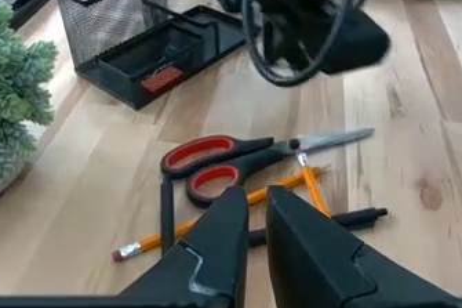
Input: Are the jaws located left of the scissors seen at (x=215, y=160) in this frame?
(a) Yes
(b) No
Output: b
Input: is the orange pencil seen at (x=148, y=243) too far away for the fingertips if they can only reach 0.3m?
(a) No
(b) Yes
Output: a
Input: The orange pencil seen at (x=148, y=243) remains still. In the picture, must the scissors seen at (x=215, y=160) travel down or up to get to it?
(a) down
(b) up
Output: a
